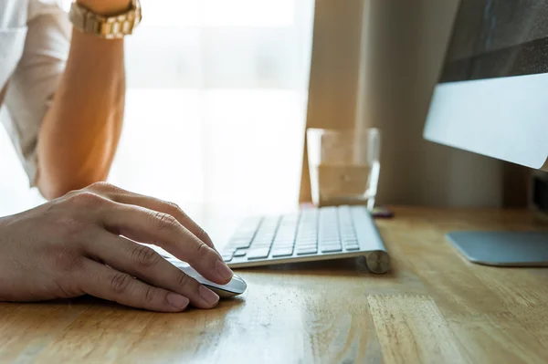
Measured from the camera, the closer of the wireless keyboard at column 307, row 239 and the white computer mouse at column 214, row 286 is the white computer mouse.
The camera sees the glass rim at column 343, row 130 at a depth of 118.1 cm.
